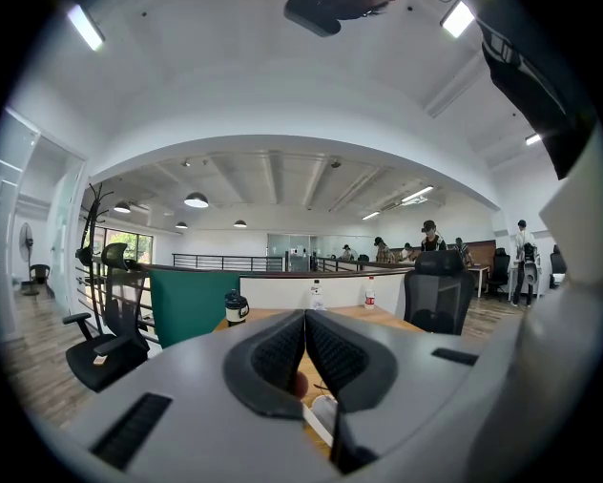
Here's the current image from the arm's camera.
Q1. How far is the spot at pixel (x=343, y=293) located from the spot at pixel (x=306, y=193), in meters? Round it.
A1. 4.6 m

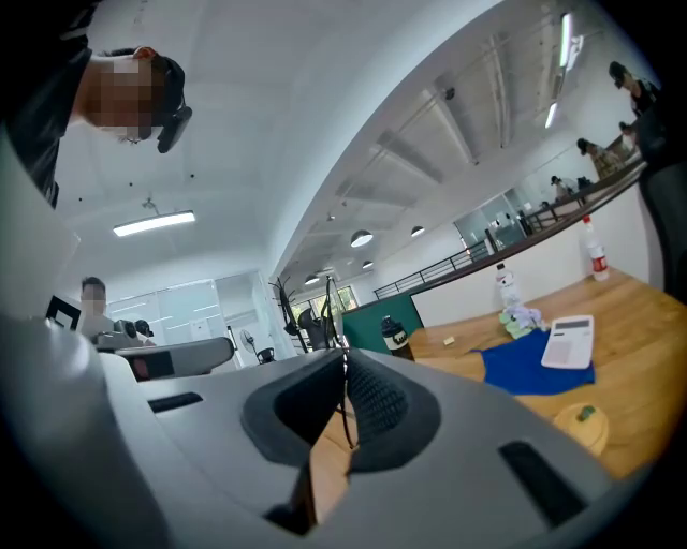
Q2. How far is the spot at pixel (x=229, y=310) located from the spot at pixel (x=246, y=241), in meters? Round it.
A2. 2.3 m

